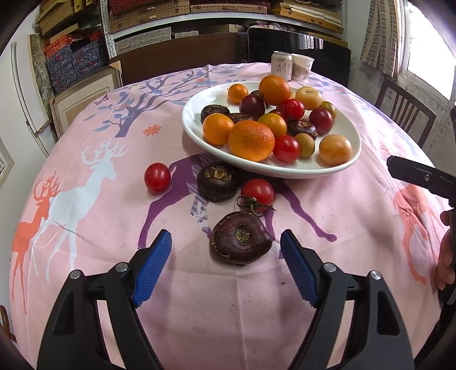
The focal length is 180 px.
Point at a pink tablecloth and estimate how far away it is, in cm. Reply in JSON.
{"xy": [85, 159], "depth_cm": 21.4}
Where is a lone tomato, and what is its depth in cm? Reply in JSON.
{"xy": [157, 177], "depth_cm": 16.3}
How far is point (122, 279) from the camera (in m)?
0.063
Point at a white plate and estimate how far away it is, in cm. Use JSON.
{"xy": [299, 171], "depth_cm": 14.0}
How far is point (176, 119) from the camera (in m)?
0.272
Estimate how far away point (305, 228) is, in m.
0.144
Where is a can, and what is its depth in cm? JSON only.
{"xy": [281, 65], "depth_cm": 39.3}
